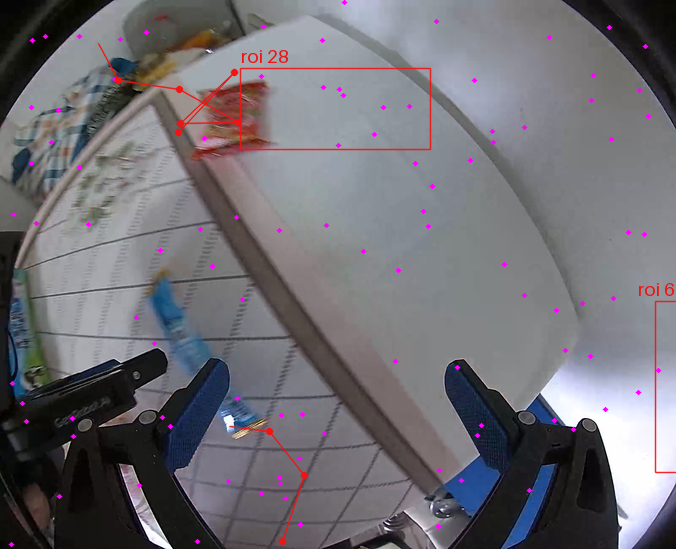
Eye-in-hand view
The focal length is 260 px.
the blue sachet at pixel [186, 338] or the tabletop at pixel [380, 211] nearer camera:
the blue sachet
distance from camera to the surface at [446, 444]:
210 millimeters
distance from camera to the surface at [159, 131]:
228 millimeters
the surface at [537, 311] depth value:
230 millimeters
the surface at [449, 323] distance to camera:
222 millimeters
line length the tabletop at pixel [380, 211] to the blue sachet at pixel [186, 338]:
207 millimeters
